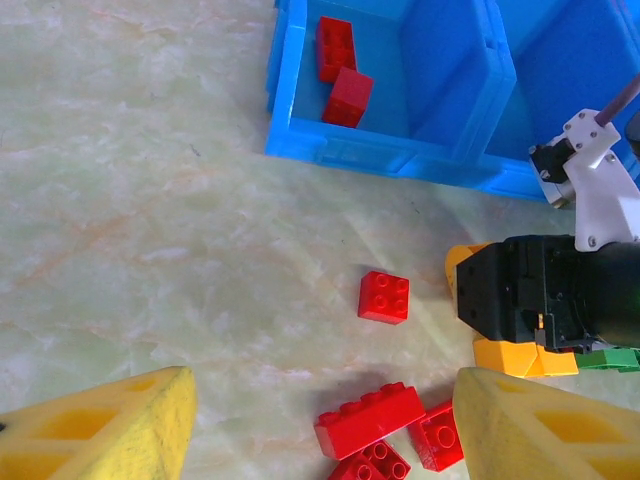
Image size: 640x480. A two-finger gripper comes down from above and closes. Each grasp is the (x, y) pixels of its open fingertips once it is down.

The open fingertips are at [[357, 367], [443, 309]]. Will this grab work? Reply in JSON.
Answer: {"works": false, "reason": "slips"}

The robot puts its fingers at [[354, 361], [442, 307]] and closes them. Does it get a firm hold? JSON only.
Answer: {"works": false, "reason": "slips"}

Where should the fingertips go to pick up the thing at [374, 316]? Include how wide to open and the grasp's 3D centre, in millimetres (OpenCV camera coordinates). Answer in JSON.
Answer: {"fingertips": [[347, 292], [412, 306]], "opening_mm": 53, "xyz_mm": [46, 46, 298]}

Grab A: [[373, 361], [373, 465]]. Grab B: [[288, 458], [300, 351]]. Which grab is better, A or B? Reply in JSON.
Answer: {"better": "A", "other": "misses"}

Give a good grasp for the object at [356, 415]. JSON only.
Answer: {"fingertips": [[348, 381], [376, 452]]}

